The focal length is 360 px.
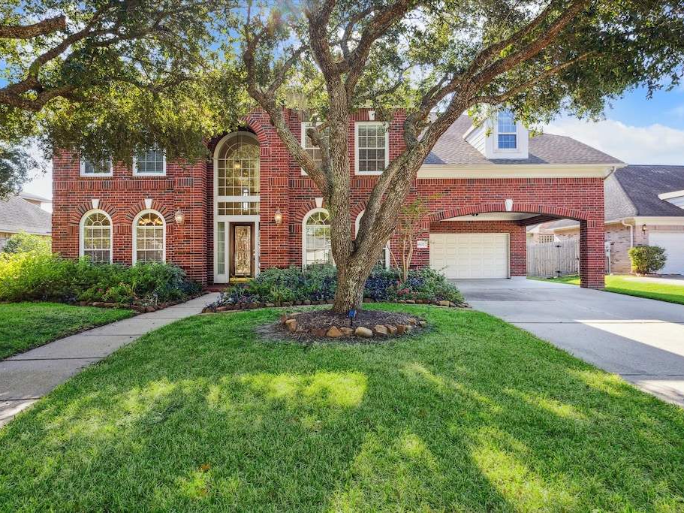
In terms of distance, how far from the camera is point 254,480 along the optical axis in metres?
2.01

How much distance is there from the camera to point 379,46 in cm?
701

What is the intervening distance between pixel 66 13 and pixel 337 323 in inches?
242

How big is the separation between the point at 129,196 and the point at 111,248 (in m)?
1.72

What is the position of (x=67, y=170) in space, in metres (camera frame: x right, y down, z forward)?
(-8.50, -2.64, 10.93)

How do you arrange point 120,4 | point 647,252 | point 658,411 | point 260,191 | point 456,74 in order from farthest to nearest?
point 647,252, point 260,191, point 456,74, point 120,4, point 658,411

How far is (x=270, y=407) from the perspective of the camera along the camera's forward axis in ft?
9.40

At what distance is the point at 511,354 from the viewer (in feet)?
14.2

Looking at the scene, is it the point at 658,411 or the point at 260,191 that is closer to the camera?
the point at 658,411

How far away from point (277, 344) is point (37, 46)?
6.39 meters

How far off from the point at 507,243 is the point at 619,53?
11.2 m

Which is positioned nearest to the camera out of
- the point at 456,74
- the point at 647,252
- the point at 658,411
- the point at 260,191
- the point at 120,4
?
the point at 658,411

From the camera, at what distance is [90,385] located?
3360mm

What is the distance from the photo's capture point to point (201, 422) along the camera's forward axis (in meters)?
2.64

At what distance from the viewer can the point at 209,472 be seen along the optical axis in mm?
2073

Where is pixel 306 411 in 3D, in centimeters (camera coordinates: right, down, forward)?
(-28, 121, 281)

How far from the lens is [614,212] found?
59.3ft

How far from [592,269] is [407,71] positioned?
901 cm

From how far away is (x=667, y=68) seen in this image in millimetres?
5743

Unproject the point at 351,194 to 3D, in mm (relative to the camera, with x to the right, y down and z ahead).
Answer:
(285, -1880, 11001)

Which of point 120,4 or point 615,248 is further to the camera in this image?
point 615,248

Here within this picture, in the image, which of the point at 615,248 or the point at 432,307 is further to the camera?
the point at 615,248

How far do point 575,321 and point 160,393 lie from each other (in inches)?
267
